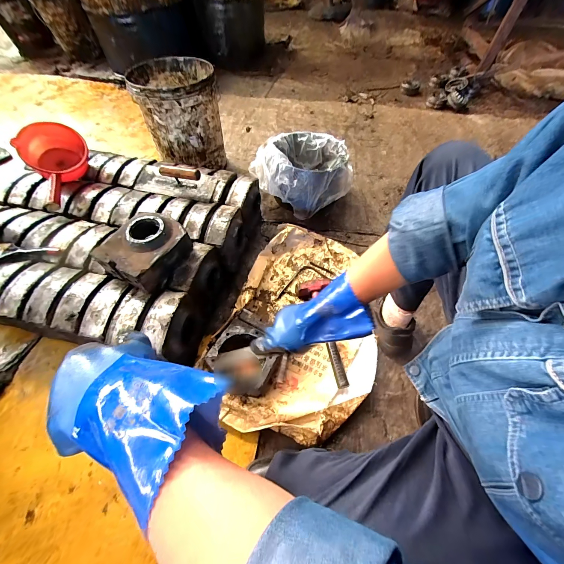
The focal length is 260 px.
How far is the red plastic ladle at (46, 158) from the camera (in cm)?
82.1
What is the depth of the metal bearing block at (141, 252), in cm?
68.0
